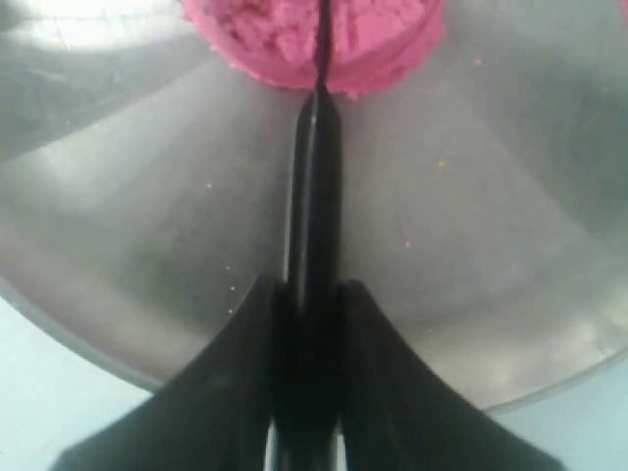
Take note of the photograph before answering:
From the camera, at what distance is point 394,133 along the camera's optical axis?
0.413 ft

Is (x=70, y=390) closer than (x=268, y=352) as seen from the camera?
No

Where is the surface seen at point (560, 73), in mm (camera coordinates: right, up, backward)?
(63, 36, -124)

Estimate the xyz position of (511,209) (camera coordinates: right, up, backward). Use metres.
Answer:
(0.052, 0.001, -0.127)

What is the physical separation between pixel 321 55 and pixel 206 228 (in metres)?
0.05

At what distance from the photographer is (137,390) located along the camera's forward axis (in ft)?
0.46

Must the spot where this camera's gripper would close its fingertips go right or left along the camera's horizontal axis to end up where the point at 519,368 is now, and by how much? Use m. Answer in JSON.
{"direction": "right", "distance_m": 0.054}

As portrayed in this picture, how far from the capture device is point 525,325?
12.8 cm

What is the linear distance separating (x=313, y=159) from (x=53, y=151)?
0.220ft

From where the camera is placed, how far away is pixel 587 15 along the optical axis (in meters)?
0.12

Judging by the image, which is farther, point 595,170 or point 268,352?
point 595,170

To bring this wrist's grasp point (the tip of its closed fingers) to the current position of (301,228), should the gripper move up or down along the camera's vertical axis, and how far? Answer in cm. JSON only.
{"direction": "up", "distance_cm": 2.8}

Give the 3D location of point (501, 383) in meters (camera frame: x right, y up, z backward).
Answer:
(0.049, -0.043, -0.125)

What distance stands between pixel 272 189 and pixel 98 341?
2.34 inches

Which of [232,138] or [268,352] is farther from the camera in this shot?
[232,138]

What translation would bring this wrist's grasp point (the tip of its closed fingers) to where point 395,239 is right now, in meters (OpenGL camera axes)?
(0.023, 0.025, -0.008)

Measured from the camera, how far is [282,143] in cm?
12.5

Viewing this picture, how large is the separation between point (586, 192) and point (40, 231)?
0.466 feet

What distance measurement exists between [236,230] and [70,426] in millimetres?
76

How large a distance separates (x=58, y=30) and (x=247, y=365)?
0.10 meters

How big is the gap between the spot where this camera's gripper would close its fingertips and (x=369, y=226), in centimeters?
3.3

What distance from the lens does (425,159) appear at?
0.13 meters

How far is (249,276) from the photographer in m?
0.13

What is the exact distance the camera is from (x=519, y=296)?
12.9 centimetres

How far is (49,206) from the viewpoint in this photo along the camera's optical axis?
0.13 m
